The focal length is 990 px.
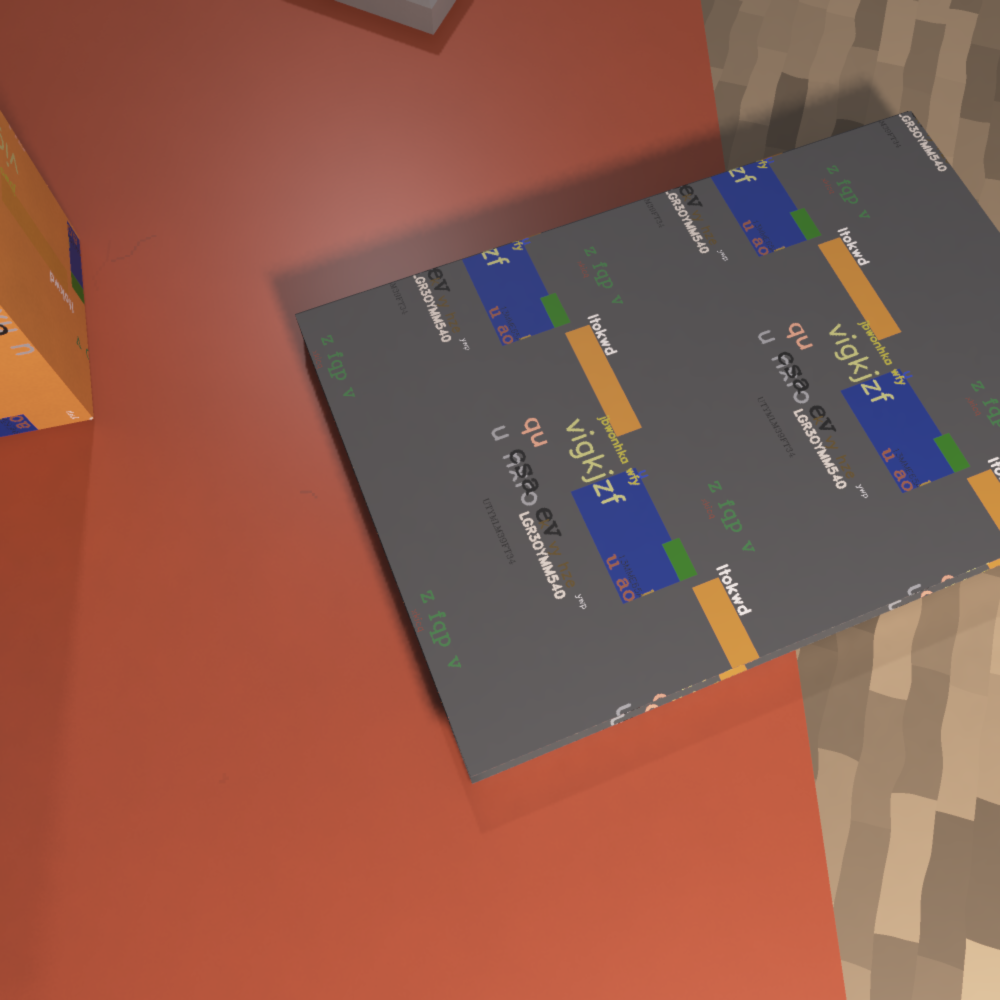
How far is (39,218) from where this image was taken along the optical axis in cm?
25.9

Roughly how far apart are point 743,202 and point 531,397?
0.088m

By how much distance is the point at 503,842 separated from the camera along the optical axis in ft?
0.749

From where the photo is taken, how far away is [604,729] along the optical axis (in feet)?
0.782

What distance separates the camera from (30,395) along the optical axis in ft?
0.829

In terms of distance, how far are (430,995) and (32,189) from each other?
222 millimetres

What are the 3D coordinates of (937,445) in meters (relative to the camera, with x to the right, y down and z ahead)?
(0.112, -0.014, 0.253)

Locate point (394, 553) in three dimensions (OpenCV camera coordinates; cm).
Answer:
(-2.6, 1.3, 24.1)

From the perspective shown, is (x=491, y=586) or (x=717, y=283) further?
(x=717, y=283)

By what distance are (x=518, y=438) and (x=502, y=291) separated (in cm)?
4.5

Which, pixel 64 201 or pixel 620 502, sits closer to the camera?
pixel 620 502

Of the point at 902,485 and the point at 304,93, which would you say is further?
the point at 304,93

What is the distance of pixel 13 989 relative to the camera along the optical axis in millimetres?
217

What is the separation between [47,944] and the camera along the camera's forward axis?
0.220m

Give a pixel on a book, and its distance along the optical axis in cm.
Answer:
[678, 433], 25.4 cm

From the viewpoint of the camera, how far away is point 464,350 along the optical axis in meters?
0.263

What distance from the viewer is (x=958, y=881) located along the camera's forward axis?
226 mm

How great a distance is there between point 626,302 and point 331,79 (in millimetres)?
130
